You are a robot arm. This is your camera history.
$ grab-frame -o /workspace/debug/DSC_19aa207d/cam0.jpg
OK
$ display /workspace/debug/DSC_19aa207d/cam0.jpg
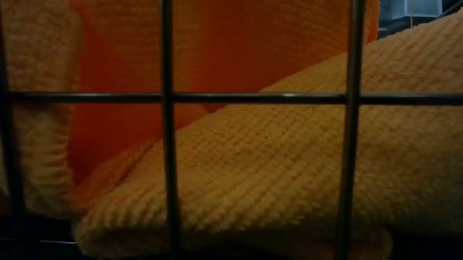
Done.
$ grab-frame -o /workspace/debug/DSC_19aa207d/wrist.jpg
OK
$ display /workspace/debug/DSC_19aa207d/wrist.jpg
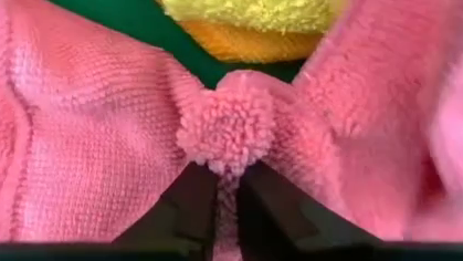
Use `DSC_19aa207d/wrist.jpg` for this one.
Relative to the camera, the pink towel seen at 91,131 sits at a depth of 11.2 centimeters.
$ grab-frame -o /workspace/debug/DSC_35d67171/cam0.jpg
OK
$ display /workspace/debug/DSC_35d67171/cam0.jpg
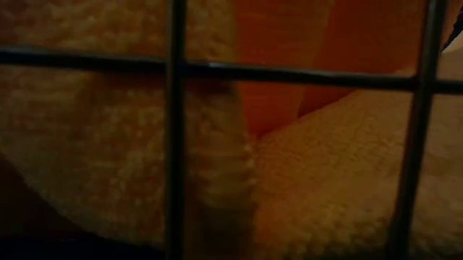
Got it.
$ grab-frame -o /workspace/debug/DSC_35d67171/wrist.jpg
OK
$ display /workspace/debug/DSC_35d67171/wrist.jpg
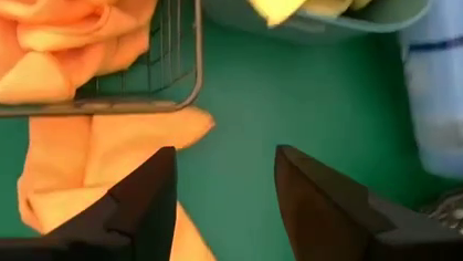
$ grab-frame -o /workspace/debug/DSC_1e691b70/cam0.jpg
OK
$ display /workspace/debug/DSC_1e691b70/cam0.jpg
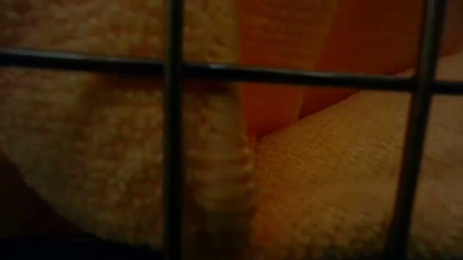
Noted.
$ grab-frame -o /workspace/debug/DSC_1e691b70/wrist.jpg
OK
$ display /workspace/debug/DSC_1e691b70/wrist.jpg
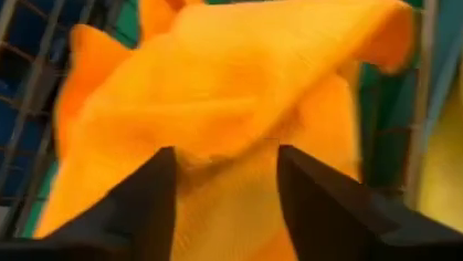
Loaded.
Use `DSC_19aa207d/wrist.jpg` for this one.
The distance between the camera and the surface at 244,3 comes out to 9.6 centimeters.
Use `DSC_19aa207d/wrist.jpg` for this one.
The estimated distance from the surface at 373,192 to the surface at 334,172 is 2.0 centimeters.
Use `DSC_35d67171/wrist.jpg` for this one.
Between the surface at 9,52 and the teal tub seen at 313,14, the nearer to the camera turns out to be the surface at 9,52.
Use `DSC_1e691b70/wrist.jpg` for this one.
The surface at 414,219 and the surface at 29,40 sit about 48.9 centimeters from each other.
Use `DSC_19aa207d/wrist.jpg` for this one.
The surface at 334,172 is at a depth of 10.5 centimeters.
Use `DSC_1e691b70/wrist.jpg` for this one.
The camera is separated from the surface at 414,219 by 6.8 centimeters.
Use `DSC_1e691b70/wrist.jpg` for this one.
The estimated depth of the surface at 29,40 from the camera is 43.4 centimeters.
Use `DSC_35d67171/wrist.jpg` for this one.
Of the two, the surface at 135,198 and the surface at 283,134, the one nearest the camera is the surface at 135,198.
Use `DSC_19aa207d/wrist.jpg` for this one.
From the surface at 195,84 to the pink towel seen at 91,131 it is 3.7 centimeters.
